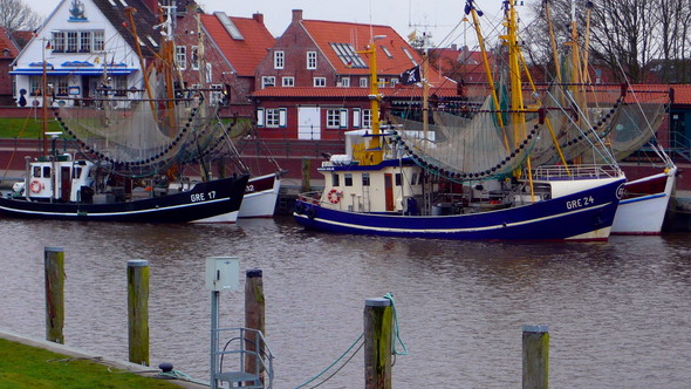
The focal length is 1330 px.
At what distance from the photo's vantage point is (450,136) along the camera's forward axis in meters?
44.8

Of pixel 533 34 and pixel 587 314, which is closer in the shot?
pixel 587 314

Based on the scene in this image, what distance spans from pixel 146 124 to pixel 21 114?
2833 centimetres

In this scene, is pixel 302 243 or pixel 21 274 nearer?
pixel 21 274

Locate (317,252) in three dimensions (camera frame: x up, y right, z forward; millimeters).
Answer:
(-1785, -847, 41029)

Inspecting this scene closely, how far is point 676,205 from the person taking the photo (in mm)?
44776

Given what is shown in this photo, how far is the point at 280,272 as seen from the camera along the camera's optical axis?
36.1m

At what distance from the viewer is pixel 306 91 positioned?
6285 cm

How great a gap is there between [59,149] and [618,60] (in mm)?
27926

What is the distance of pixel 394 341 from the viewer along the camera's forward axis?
61.1 feet

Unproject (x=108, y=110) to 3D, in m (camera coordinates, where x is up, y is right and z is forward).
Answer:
(3.33, -9.41, 52.76)

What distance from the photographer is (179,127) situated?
51.9 meters

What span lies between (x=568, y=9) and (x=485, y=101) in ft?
57.9

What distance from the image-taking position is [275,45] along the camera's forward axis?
77939 millimetres

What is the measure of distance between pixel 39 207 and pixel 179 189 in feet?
18.0

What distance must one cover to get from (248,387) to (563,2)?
49574 millimetres

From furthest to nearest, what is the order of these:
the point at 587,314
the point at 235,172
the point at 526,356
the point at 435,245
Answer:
the point at 235,172 > the point at 435,245 > the point at 587,314 > the point at 526,356

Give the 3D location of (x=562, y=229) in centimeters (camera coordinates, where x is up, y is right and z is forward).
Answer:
(-111, 700, 4270)

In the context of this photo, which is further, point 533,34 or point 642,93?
point 533,34

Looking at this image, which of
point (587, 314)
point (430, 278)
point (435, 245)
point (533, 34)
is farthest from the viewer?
point (533, 34)

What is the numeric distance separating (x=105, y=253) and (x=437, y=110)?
12.8 m

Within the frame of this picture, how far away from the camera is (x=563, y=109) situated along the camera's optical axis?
1789 inches

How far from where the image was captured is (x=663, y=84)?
56979 mm
